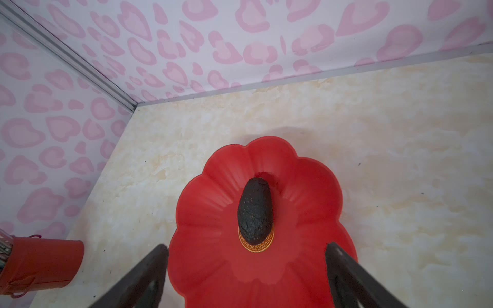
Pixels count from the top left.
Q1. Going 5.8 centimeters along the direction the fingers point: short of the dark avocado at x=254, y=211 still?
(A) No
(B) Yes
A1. B

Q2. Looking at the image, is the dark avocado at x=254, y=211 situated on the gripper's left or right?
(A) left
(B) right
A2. B

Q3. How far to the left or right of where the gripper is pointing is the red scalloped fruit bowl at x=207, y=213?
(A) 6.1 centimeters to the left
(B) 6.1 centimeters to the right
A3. A

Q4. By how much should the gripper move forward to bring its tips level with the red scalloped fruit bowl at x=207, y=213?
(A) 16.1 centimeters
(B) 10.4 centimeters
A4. A

